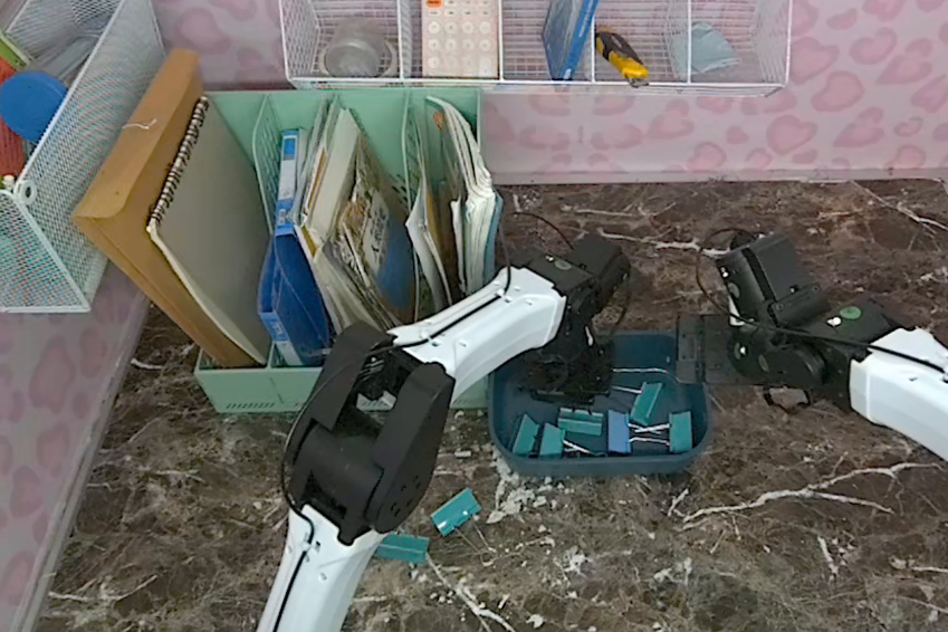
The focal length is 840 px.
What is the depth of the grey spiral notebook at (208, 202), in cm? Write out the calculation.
Edges: (208, 95), (208, 309)
Physical size ≈ 24.1 cm
Size in pixels = 309 − 95 = 214 px
Depth = focal length × physical size ÷ size in pixels = 840 × 24.1 ÷ 214 = 94.6 cm
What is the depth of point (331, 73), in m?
0.980
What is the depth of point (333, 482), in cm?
58.9
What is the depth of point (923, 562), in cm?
87.7
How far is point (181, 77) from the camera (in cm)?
86.2
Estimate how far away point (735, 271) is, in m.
0.703
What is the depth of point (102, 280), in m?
0.840
